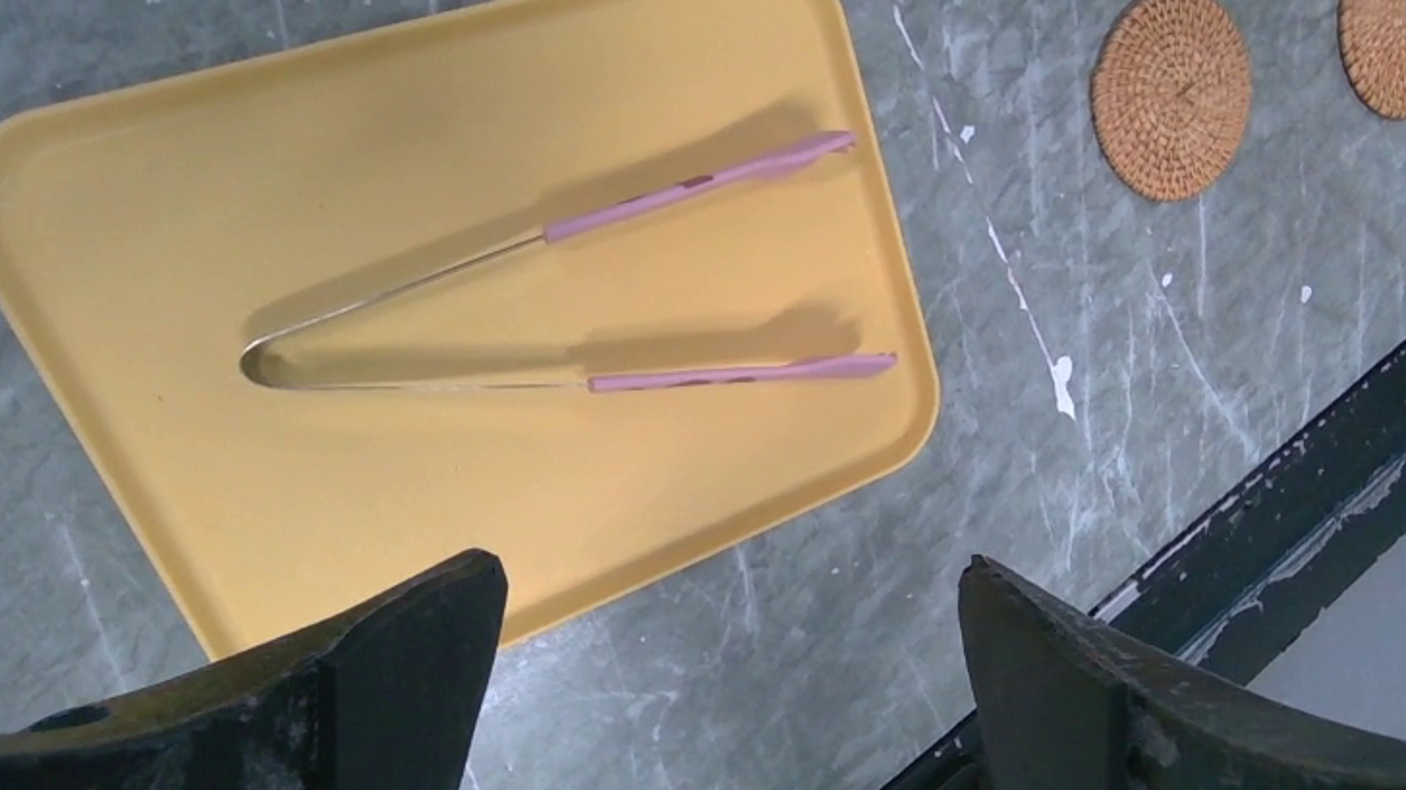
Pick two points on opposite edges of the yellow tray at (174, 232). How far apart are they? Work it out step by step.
Real size ≈ 31.5 cm
Edge pixels: (70, 425), (900, 229)
Size in the image = √((900 - 70)² + (425 - 229)²) = 853 px
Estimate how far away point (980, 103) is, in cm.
37.7
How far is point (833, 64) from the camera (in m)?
0.345
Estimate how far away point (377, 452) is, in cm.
31.0
